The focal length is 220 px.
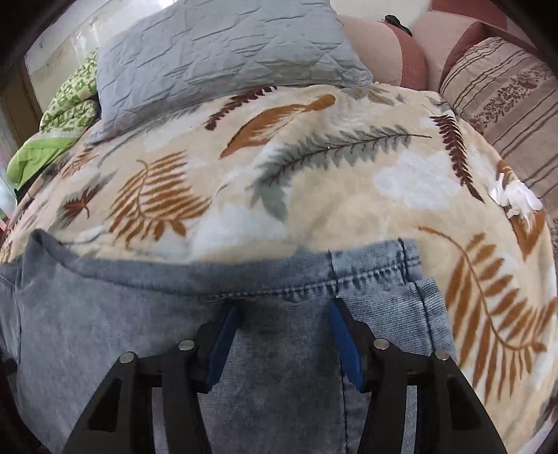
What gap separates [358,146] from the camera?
0.211 m

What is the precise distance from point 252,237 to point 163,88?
38.2 centimetres

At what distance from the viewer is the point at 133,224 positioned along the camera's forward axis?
0.555 feet

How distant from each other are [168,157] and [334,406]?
29.8 cm

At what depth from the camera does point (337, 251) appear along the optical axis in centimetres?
12.5

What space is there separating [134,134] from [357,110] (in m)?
0.401

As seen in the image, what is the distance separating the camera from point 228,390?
93 mm

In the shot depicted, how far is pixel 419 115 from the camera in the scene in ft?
0.859

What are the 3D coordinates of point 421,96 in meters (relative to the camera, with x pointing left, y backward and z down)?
(-0.320, -0.324, -0.343)

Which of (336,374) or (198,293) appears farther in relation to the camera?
(198,293)

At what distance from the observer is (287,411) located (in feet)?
0.282

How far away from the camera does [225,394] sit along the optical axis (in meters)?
0.092

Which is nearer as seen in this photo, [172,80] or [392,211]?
[392,211]

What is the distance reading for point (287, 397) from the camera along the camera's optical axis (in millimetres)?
90

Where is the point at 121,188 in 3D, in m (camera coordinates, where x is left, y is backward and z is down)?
(0.205, -0.208, -0.074)

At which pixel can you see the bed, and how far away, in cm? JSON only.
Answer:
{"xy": [314, 181], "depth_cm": 17.5}

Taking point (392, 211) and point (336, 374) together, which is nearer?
point (336, 374)

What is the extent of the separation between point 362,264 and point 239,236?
7.6cm
